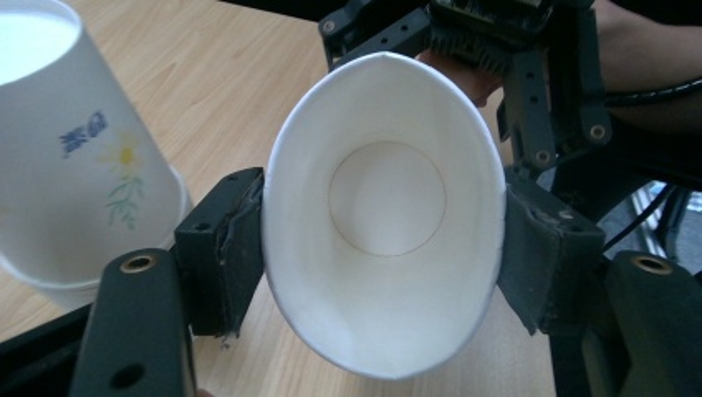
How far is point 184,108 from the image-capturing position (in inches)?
13.52

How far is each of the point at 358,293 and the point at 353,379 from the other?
0.418 feet

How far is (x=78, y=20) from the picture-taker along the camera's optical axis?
10.2 cm

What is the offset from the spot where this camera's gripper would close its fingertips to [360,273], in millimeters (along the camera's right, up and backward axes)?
(-6, -19, -14)

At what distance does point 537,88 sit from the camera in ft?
0.479

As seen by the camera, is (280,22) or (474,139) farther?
(280,22)

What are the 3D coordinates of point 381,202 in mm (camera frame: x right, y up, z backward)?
(12, -2, -141)

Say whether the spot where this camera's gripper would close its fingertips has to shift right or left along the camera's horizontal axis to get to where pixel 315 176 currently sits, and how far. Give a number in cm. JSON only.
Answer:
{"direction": "left", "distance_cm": 2.2}

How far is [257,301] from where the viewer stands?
238 mm

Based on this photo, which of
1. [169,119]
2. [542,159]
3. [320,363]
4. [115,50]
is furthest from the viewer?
[115,50]

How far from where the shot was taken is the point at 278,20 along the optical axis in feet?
1.523

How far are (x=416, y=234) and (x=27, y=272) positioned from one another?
0.145 meters

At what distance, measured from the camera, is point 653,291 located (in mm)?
60

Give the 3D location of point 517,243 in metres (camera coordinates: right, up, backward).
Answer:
(0.038, -0.010, -0.082)

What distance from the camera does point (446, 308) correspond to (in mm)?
97

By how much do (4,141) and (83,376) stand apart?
8.1 cm

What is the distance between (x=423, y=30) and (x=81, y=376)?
16.0cm

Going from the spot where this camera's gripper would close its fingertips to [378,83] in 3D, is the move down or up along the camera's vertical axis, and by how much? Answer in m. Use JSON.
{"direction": "up", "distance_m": 0.038}

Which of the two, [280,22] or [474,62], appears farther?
[280,22]

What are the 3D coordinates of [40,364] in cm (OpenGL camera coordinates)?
(-5.2, -2.8, -6.0)

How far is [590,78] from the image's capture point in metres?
0.145

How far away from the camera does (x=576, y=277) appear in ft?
0.233

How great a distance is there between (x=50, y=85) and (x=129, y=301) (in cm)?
7.1

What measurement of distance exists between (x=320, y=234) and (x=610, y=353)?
3.45 inches

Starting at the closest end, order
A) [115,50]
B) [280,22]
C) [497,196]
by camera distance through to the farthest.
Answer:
[497,196] → [115,50] → [280,22]

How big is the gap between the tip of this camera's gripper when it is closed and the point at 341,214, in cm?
3.3

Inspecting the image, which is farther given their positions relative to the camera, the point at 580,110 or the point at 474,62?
the point at 474,62
